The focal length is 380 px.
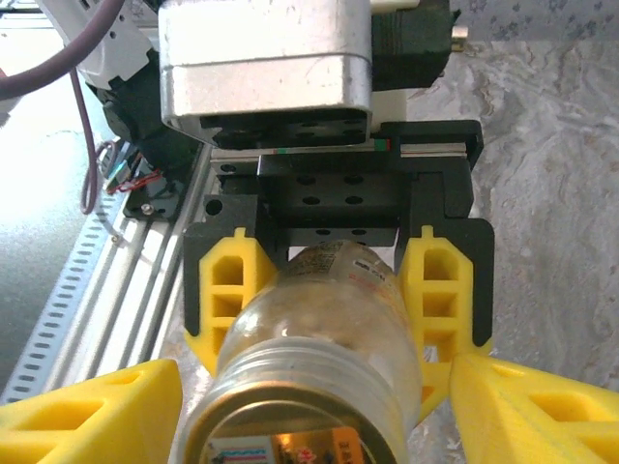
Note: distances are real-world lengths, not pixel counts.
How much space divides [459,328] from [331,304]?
0.053m

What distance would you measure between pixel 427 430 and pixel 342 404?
1.032 feet

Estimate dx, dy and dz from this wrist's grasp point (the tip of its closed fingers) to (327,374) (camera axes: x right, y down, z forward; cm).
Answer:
(0.2, -1.1, -2.7)

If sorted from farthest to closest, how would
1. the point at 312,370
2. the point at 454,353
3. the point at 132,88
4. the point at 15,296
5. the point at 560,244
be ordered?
the point at 15,296, the point at 560,244, the point at 132,88, the point at 454,353, the point at 312,370

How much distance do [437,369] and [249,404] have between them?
0.074 metres

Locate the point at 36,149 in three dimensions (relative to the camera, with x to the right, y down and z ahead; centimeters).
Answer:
(-40.1, -12.1, 54.5)

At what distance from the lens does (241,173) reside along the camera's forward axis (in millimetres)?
146

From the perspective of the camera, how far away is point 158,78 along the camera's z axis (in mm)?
387

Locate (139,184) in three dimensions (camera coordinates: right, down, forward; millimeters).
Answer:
(-214, -60, 470)

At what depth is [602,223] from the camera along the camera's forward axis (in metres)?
0.403

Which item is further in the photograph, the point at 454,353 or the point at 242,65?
the point at 454,353

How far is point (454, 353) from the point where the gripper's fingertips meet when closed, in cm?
4.9

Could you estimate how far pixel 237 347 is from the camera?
8.9 cm

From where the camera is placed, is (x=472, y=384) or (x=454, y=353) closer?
(x=472, y=384)

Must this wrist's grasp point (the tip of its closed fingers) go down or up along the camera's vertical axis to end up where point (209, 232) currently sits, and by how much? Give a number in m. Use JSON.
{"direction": "up", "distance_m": 0.035}

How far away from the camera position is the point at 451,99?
51.4 cm

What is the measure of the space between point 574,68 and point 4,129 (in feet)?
2.764

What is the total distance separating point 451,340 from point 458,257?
26 mm

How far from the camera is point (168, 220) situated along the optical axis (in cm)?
45.7

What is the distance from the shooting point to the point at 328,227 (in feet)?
0.529

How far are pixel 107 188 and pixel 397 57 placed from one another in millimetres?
469

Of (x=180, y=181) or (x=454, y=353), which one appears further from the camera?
(x=180, y=181)

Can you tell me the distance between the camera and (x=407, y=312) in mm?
117

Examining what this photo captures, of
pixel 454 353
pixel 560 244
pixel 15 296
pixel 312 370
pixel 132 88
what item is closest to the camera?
pixel 312 370

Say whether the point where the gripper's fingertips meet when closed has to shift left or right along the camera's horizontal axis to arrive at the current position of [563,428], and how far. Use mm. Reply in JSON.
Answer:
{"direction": "right", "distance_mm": 38}

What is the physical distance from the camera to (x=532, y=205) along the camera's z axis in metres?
0.422

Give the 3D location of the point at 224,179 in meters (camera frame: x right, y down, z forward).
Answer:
(-0.034, -0.021, 0.149)
